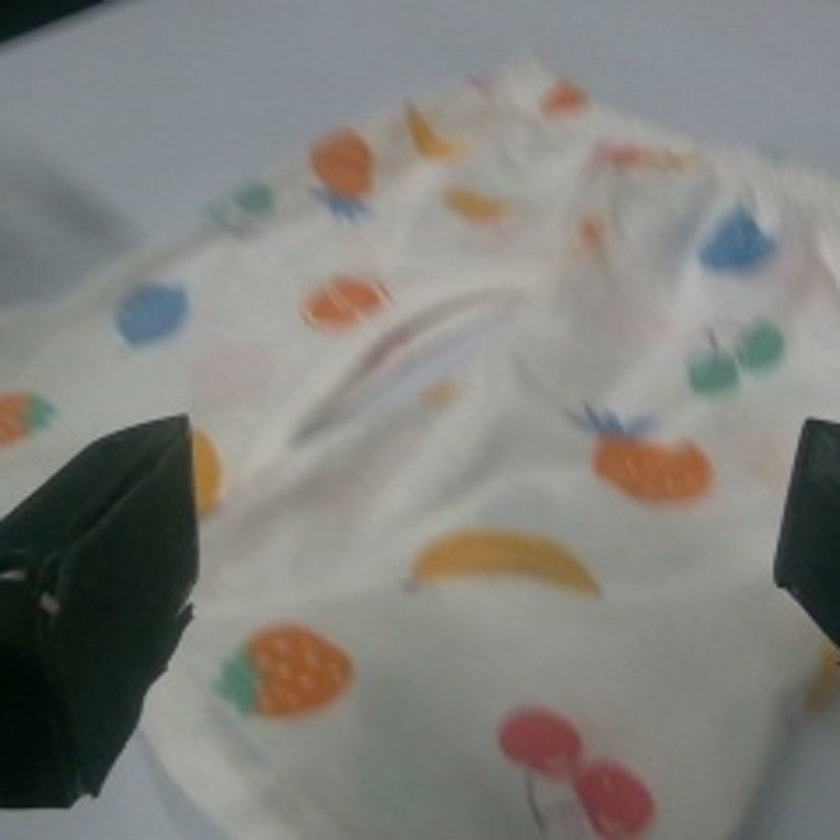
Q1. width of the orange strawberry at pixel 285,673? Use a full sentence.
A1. The width across the orange strawberry at pixel 285,673 works out to 0.9 in.

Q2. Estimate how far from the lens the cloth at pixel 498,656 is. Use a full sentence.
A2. The cloth at pixel 498,656 appears at a camera distance of 7.0 in.

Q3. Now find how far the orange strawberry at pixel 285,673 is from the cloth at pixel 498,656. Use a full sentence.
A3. The orange strawberry at pixel 285,673 lies at a distance from the cloth at pixel 498,656 of about 2.0 in.

